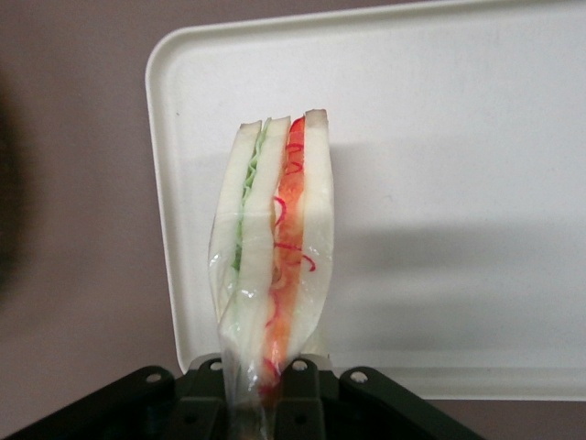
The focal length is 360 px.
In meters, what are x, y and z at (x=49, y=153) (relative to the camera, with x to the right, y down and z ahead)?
(-0.187, -0.054, 0.269)

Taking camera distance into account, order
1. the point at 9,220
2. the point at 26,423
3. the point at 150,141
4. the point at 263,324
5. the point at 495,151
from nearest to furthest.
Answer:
1. the point at 263,324
2. the point at 495,151
3. the point at 150,141
4. the point at 9,220
5. the point at 26,423

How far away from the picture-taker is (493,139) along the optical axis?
0.769 ft

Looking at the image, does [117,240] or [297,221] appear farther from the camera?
[117,240]

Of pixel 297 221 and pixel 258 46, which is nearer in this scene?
pixel 297 221

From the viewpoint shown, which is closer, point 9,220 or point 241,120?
point 241,120

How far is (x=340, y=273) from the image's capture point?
25.9 centimetres

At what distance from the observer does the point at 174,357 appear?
0.941ft

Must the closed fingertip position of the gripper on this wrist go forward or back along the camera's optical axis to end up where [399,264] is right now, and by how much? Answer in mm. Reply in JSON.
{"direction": "forward", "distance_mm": 90}

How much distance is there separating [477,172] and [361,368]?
182mm

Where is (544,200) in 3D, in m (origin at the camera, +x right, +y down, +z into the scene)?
(0.167, -0.016, 0.237)

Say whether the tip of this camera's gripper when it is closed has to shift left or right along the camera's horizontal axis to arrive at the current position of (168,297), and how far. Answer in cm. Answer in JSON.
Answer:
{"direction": "left", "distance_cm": 8.8}

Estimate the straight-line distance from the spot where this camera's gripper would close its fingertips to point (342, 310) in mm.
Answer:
111

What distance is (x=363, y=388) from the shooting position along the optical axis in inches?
4.09

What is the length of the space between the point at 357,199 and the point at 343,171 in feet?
0.071

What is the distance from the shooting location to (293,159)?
0.167 m

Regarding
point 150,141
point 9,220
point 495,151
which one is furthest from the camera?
point 9,220

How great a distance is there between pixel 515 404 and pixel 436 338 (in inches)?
3.09

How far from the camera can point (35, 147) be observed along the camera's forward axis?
27.0 centimetres

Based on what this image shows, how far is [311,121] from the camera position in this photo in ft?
0.602

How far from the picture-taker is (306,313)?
0.431ft

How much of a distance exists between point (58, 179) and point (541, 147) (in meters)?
0.347

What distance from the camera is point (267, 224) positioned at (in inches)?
5.64

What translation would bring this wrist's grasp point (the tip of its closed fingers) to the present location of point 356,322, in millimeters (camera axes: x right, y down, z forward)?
(57, 20, 100)

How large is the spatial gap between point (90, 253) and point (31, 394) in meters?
0.144

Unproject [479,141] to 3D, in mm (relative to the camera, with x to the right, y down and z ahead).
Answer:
(123, -55, 235)

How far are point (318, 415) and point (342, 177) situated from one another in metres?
0.182
